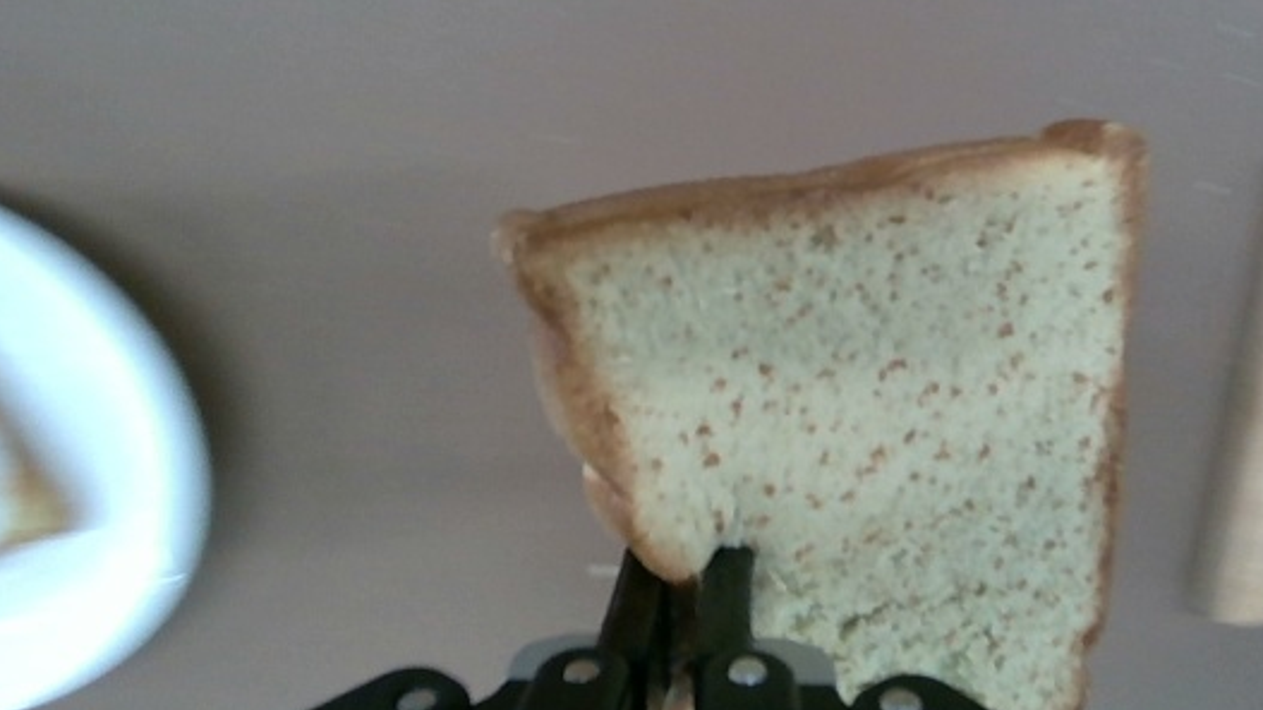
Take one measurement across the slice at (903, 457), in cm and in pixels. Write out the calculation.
True size ≈ 9.8 cm
Opposite edges: (594, 507), (1120, 422)
Size in the image = √((1120 - 594)² + (507 - 422)²) = 533 px
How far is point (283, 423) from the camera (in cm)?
38.2
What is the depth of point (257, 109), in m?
0.348
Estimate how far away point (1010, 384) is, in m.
0.163
